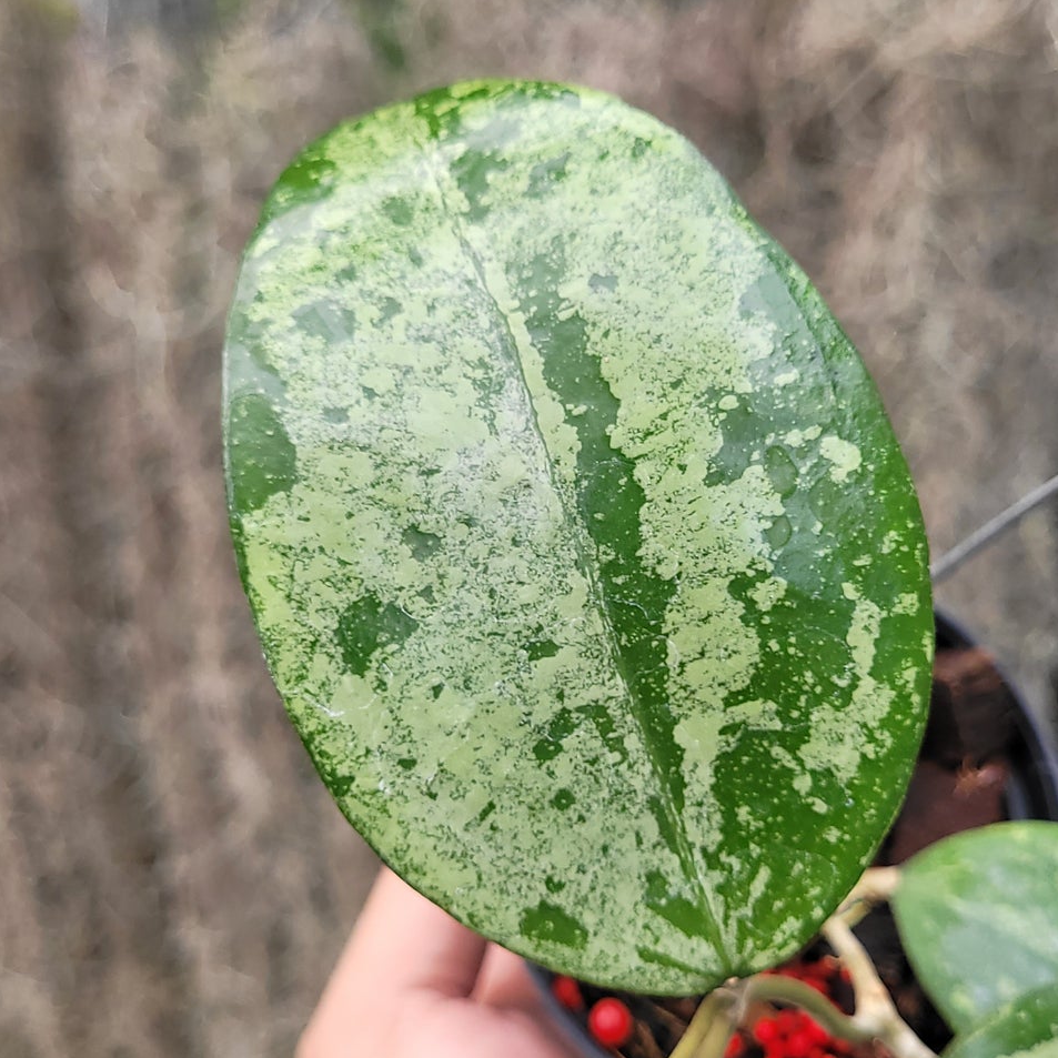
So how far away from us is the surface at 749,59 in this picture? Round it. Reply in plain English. Roughly 0.34 meters from the viewpoint.
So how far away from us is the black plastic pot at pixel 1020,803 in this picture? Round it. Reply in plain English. Roughly 0.25 meters from the viewpoint.
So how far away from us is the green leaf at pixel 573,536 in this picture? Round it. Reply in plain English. Roughly 0.16 meters from the viewpoint.
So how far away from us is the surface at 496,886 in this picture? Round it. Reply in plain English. Roughly 0.17 meters from the viewpoint.
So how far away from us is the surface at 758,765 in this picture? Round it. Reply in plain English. Roughly 0.17 meters from the viewpoint.
